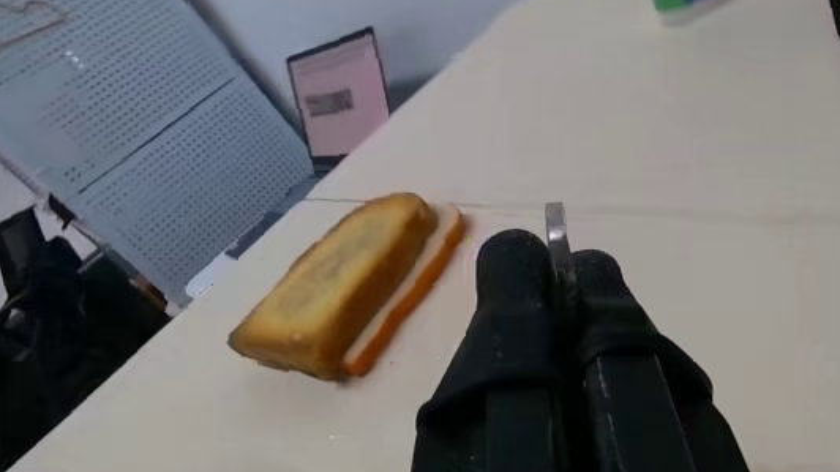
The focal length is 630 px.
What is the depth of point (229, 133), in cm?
145.7
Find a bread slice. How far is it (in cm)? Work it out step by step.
Pixel: (303, 329)
Edges: (275, 367), (423, 200)
Apparent span = sqrt((423 - 275)^2 + (367 - 200)^2) = 223 px
Real span: about 14.2 cm
Depth = focal length * real span / apparent span = 630 * 14.2 / 223 = 40.1 cm
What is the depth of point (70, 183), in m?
1.28
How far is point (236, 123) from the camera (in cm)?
146.5
